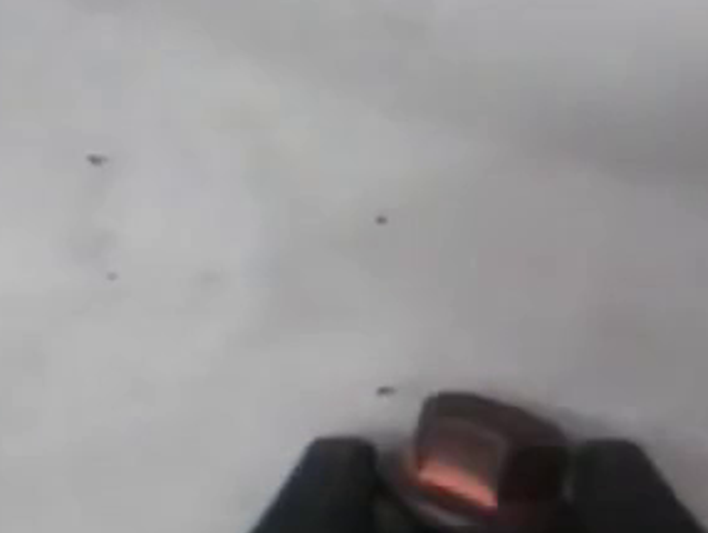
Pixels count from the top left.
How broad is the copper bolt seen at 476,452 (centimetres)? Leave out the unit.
1.5
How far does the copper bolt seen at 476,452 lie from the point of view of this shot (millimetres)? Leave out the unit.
113
